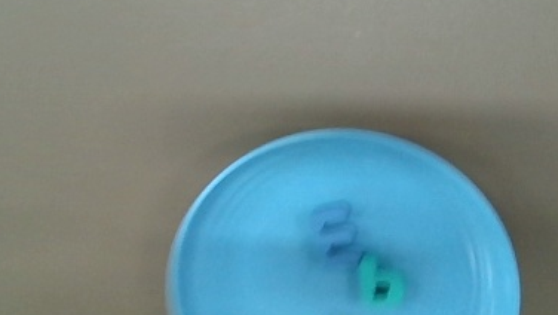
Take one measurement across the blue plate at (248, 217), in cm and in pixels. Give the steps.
Actual size ~ 19.9 cm
Edge pixels: (166, 291), (520, 291)
Apparent size = 520 - 166 = 354 px
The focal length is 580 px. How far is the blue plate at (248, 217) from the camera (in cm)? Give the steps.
Distance = focal length * actual size / apparent size = 580 * 19.9 / 354 = 32.6 cm
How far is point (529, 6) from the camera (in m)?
0.30
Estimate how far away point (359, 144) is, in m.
0.31
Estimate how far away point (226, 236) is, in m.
0.34
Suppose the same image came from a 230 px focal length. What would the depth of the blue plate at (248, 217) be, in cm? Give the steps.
Distance = focal length * actual size / apparent size = 230 * 19.9 / 354 = 12.9 cm
